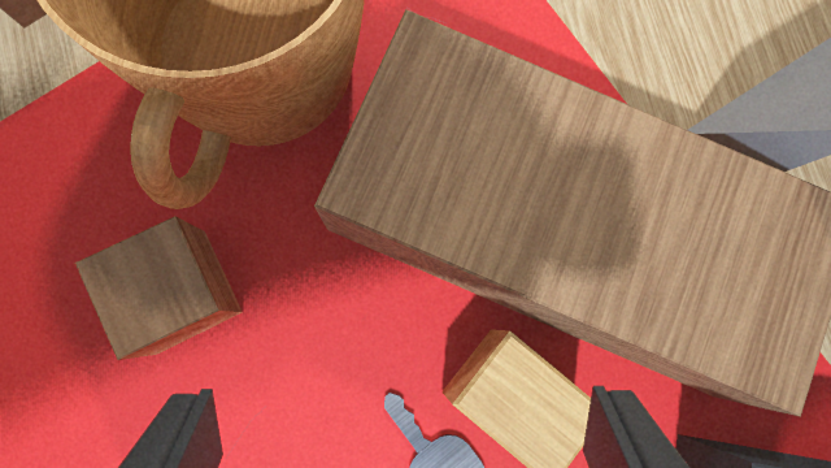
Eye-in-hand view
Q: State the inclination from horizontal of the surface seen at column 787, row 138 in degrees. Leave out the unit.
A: 90
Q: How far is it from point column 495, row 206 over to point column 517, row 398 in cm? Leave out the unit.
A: 6
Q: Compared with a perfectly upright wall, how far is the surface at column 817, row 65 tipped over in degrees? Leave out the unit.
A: 19
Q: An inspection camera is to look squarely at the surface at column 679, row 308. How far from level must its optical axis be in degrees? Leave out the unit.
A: 90
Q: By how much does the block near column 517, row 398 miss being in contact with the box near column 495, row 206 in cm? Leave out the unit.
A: 1
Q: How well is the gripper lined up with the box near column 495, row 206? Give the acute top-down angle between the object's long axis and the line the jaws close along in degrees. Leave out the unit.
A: 23
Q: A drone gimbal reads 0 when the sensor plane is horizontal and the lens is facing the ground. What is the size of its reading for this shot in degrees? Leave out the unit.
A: 9
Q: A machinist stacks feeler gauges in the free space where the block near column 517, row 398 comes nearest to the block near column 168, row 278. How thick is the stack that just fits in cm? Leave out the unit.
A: 8
